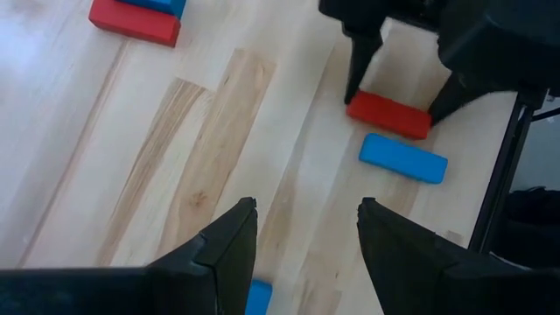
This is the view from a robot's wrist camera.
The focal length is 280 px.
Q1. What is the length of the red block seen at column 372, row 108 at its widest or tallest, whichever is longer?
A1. 7.5 centimeters

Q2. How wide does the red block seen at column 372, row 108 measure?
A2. 2.6 centimeters

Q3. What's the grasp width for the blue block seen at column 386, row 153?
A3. 2.6 centimeters

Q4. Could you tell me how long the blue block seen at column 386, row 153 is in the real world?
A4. 7.7 centimeters

